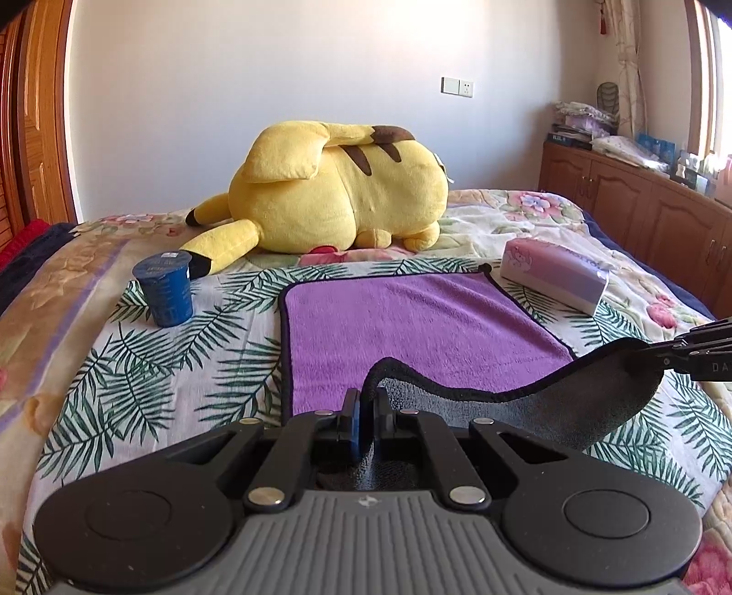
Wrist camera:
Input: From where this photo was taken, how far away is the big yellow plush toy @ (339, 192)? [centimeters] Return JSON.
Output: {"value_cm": 51.8}
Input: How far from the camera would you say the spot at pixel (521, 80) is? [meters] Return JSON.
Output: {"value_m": 1.338}
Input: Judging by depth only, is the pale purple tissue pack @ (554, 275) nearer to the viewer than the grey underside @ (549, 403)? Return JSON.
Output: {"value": false}
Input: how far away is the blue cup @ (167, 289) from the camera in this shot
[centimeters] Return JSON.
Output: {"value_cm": 30.2}
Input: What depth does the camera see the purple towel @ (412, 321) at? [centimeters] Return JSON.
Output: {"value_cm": 35.2}
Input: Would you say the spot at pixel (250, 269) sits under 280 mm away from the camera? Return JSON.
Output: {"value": false}
